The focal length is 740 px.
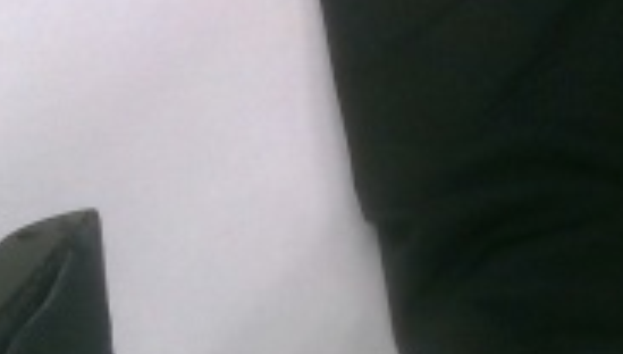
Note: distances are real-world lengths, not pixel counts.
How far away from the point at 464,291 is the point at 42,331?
0.406 feet

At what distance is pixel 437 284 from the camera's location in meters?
0.18

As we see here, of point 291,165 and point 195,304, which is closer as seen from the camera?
point 195,304

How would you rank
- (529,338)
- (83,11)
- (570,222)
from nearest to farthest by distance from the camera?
(529,338)
(570,222)
(83,11)

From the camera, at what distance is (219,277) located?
0.18 meters

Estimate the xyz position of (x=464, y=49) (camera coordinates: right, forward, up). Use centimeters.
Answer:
(4.7, 22.8, 3.9)

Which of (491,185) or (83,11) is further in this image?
(83,11)

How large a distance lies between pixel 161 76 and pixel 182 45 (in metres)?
0.01

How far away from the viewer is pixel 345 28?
9.02 inches

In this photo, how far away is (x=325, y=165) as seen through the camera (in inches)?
8.03

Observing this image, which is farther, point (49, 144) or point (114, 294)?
point (49, 144)

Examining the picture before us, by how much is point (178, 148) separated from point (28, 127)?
0.04 meters

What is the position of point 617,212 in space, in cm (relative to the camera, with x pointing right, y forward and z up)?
(8.3, 20.0, -1.0)

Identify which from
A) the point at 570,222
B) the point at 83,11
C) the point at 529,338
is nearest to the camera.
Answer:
the point at 529,338

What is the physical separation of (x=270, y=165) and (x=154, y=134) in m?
0.03

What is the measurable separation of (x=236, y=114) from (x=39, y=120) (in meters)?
0.05

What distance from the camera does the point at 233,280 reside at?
0.594 feet

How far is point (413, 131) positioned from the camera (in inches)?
8.23

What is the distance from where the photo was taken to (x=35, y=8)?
0.23 m

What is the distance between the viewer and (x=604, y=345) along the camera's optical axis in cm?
17.2

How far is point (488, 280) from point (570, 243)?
1.02 inches

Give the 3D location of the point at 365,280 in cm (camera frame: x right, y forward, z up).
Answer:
(1.4, 18.4, -2.6)

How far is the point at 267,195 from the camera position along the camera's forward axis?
0.20 meters
